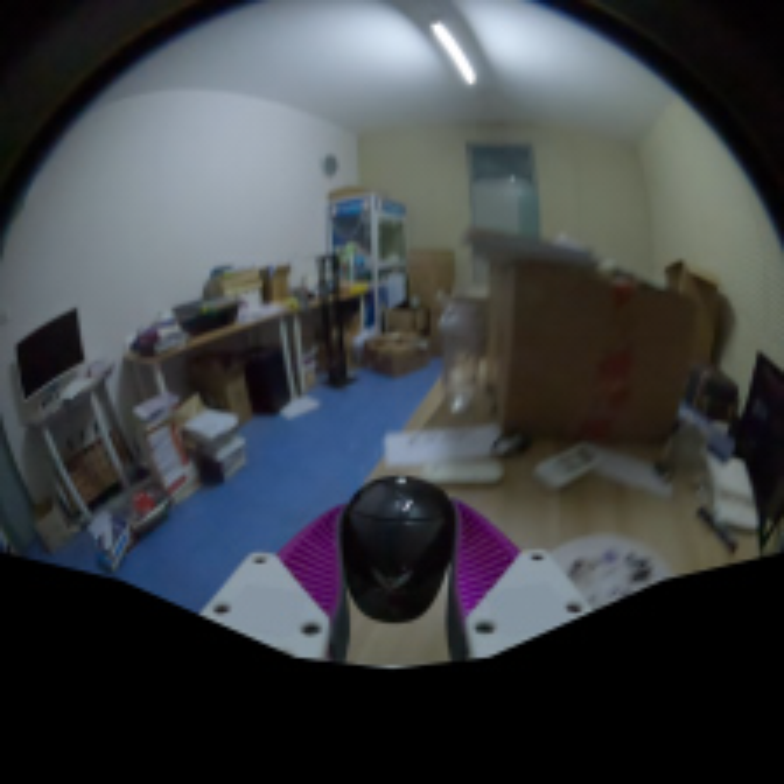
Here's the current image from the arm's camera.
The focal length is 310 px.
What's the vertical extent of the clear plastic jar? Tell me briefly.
The clear plastic jar rises 21.7 cm from the table.

